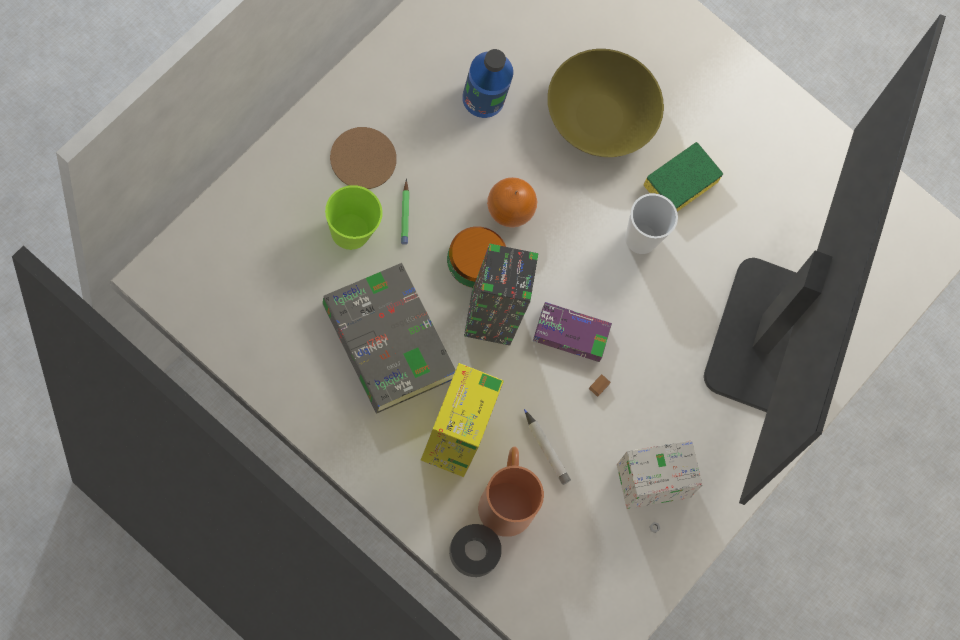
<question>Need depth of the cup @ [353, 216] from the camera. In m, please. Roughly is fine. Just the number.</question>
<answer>2.9</answer>
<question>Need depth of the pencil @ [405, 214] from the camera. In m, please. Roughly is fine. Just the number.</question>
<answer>2.9</answer>
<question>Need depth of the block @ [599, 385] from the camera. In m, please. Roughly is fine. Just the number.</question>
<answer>2.9</answer>
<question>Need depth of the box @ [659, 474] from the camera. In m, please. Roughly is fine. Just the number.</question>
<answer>2.8</answer>
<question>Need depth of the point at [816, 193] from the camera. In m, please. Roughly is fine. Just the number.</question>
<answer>3.0</answer>
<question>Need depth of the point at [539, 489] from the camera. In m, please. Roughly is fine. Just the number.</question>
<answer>2.7</answer>
